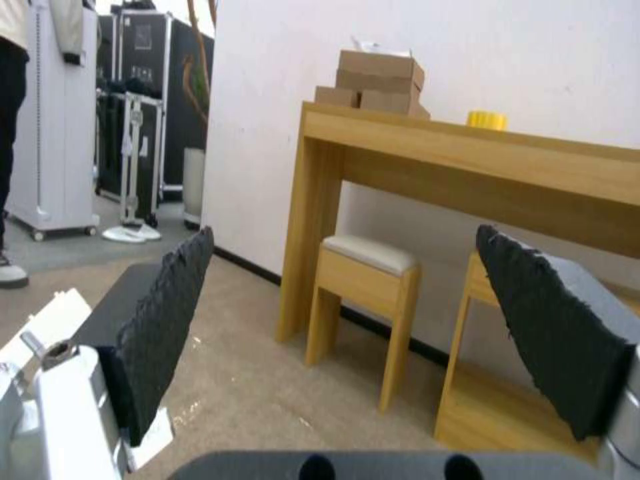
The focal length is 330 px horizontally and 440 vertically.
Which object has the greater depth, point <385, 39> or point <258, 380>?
point <385, 39>
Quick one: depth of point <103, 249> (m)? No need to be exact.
2.0
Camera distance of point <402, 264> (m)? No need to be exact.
1.1
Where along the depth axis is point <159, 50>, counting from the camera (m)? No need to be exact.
3.0
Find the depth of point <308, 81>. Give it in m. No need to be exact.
1.8
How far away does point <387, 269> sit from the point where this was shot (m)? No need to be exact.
1.1
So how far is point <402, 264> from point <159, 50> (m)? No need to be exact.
2.9
